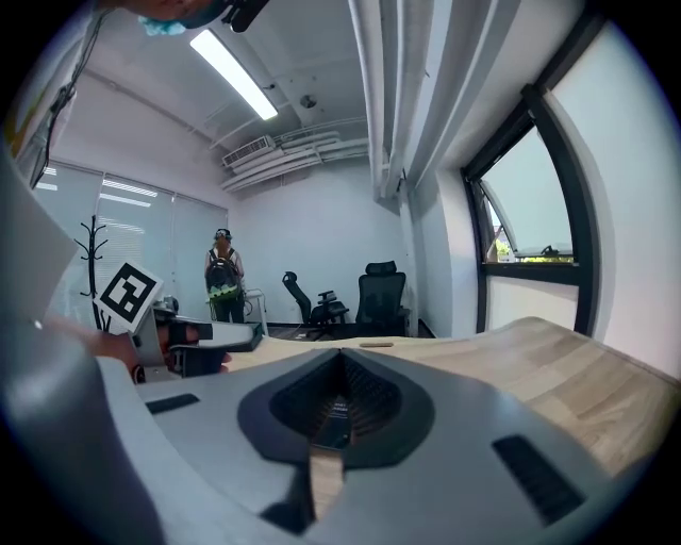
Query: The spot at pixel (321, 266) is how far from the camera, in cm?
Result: 244.1 cm.
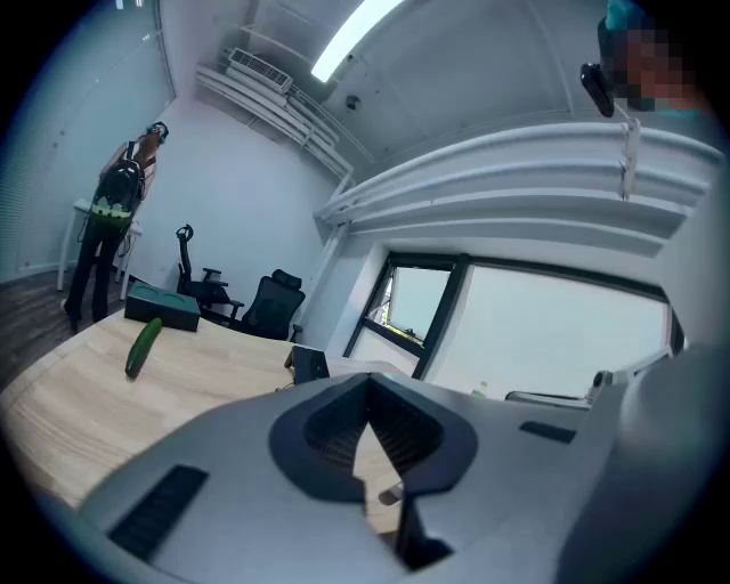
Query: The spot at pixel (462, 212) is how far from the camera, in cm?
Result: 116.2 cm.
